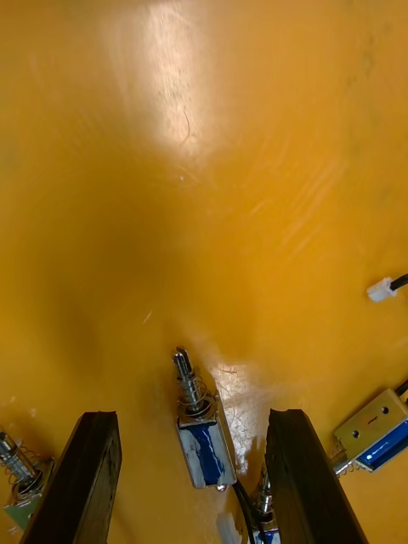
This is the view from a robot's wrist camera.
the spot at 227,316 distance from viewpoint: 11.4 centimeters
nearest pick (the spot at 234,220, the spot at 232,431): the spot at 234,220
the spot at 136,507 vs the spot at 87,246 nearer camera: the spot at 87,246
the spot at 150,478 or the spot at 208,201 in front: the spot at 208,201
